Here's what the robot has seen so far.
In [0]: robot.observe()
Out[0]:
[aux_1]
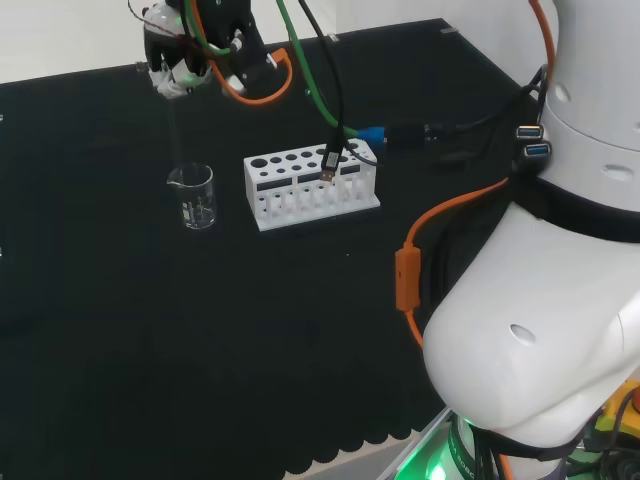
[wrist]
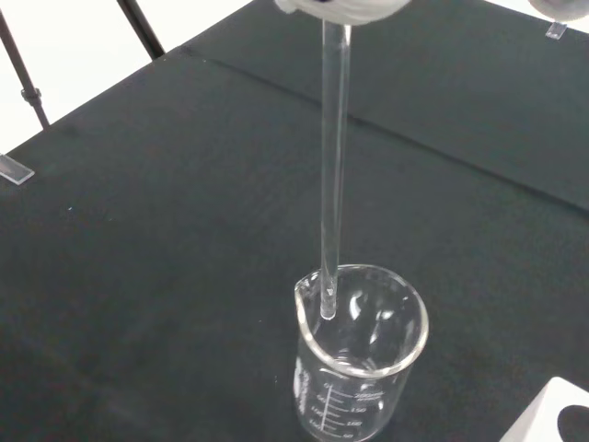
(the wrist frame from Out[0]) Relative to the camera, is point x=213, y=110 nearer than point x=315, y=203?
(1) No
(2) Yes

1

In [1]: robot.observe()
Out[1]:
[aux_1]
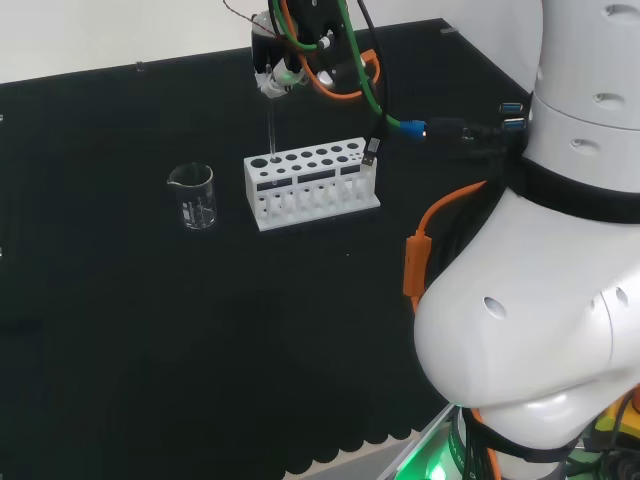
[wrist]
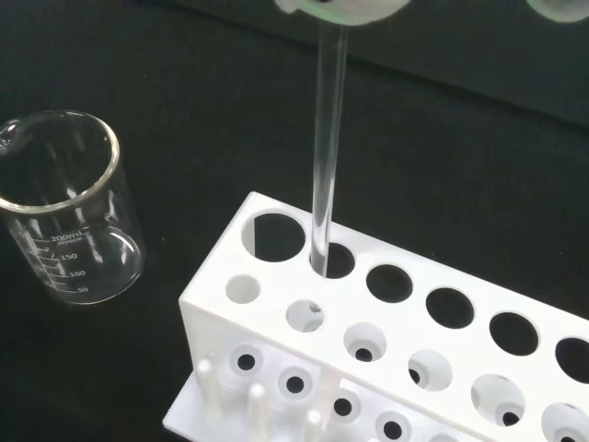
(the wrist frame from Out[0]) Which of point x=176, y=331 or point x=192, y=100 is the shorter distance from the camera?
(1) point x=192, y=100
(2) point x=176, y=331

2

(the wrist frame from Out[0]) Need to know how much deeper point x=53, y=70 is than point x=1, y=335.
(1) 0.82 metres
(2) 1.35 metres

1

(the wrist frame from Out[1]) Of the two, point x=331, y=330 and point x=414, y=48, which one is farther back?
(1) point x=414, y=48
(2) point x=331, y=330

1

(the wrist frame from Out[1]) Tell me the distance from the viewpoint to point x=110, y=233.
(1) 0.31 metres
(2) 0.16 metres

1

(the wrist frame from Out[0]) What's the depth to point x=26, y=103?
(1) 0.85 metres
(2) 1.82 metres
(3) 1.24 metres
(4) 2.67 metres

3

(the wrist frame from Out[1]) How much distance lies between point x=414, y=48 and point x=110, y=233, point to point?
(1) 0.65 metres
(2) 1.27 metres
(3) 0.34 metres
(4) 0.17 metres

3

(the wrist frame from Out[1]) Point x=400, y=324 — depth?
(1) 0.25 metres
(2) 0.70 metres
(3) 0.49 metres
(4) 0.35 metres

1

